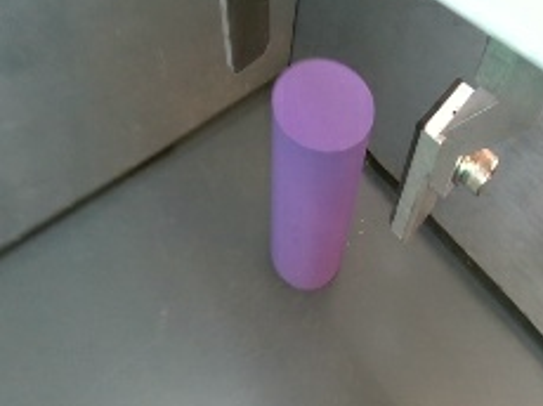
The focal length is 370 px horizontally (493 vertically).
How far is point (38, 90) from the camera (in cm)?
23.9
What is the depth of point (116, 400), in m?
0.204
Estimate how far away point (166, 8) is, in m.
0.276
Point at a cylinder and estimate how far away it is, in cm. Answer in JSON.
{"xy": [322, 109], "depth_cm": 17.7}
